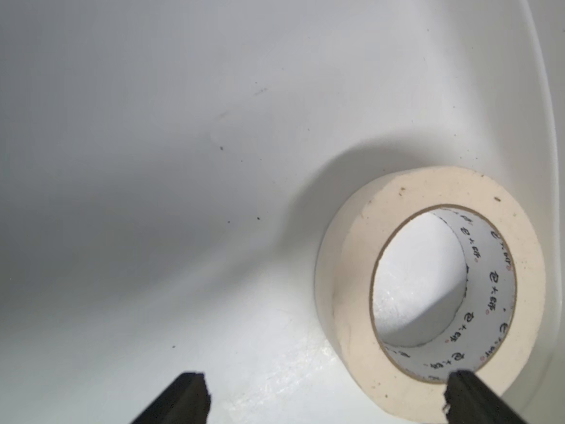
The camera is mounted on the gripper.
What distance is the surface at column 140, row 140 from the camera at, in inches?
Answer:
6.5 in.
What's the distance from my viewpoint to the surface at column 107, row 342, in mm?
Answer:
166 mm.
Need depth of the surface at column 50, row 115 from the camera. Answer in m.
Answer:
0.161 m.
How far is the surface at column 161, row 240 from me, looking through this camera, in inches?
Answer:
6.6 in.
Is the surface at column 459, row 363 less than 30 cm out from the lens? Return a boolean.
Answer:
True
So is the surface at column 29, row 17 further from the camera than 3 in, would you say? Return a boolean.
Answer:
True
